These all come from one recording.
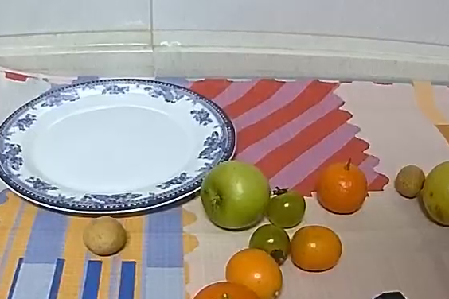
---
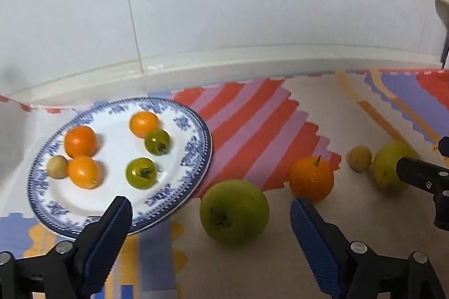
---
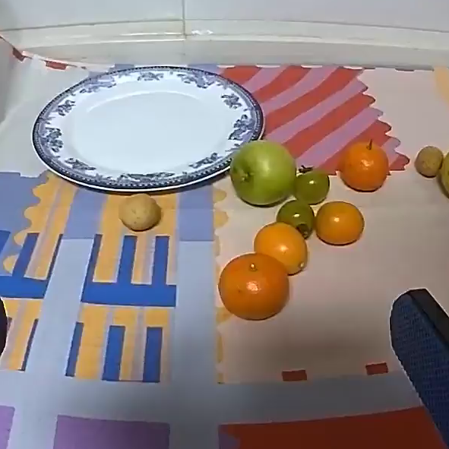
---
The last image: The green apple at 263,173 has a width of 2.0 inches.
